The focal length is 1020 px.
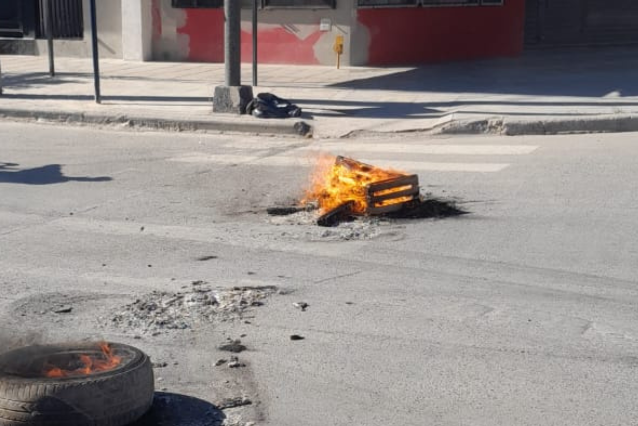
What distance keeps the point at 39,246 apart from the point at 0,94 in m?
9.21

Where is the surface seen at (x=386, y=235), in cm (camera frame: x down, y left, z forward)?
(18, -56, 833)

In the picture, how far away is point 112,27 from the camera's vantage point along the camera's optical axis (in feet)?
72.0

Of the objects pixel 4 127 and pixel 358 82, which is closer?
pixel 4 127

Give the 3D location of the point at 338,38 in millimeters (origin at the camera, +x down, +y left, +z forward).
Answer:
(-3303, -373, 19250)

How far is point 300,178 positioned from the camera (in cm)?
1062

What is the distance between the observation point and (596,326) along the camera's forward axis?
20.1 feet

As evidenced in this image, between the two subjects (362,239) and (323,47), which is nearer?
(362,239)

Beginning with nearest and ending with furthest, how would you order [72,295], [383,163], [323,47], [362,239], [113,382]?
1. [113,382]
2. [72,295]
3. [362,239]
4. [383,163]
5. [323,47]

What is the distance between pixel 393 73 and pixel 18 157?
877 cm

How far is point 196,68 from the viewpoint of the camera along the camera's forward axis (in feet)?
66.4

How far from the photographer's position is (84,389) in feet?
14.7

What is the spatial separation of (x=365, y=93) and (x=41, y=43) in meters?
9.44

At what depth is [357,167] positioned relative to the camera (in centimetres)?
929

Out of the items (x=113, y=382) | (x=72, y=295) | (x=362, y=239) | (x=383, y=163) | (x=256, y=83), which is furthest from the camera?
(x=256, y=83)

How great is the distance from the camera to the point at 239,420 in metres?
4.84

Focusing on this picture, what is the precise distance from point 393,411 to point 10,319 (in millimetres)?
2652

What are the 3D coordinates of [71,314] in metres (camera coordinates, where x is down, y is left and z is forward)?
(0.64, 1.56, 6.41)

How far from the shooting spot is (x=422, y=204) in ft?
30.1

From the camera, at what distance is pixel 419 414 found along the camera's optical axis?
491cm

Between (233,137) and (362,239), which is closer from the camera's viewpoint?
(362,239)

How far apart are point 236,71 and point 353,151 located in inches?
125

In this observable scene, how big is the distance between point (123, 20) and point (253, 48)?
226 inches
